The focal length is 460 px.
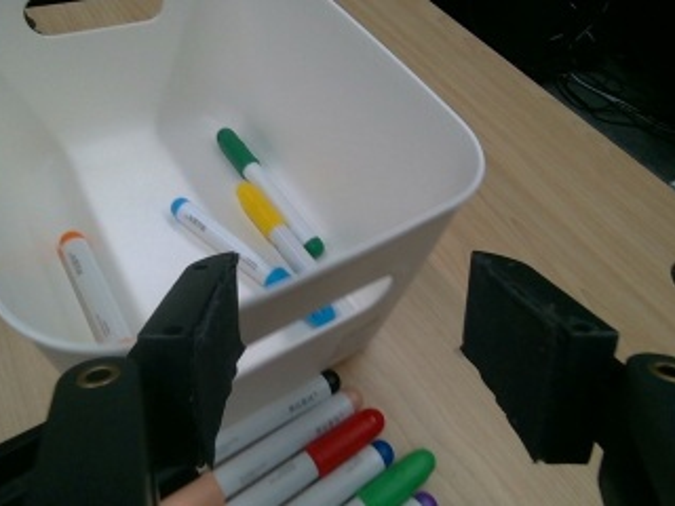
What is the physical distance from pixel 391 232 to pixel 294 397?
0.445 ft

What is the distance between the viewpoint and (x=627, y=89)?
1909 millimetres

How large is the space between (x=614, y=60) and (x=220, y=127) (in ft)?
7.256

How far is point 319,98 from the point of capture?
279mm

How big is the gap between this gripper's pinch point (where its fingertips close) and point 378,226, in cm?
16.4

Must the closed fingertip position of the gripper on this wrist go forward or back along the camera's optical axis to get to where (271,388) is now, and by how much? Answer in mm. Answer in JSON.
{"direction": "forward", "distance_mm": 106}

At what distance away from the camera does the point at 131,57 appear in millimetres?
310

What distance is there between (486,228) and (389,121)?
0.171 meters

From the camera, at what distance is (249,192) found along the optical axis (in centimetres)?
31.5

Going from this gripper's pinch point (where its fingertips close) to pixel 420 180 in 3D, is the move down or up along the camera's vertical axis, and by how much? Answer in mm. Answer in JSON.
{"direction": "up", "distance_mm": 42}

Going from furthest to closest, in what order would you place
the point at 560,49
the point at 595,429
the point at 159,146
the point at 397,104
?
the point at 560,49, the point at 159,146, the point at 397,104, the point at 595,429

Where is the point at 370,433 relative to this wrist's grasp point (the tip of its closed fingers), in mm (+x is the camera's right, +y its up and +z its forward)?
(14, -90, 134)

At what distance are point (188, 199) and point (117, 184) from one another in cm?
5.2

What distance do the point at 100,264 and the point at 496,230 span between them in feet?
0.953

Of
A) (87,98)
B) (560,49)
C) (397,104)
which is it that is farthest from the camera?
(560,49)

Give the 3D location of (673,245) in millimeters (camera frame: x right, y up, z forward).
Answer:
(284, 6, 400)

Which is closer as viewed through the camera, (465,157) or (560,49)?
(465,157)

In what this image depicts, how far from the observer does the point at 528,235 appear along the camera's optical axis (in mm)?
375

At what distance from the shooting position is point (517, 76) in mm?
518

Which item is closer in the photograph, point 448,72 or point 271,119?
point 271,119

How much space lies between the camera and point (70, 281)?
261mm

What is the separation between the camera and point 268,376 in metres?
0.199

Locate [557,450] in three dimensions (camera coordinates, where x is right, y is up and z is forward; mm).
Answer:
(35, -31, 75)

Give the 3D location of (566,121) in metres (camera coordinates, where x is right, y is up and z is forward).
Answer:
(0.235, 0.136, 0.483)

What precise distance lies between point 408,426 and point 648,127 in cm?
197.3

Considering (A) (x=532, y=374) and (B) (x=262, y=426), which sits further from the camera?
(B) (x=262, y=426)

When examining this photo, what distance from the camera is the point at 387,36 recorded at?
0.520 meters
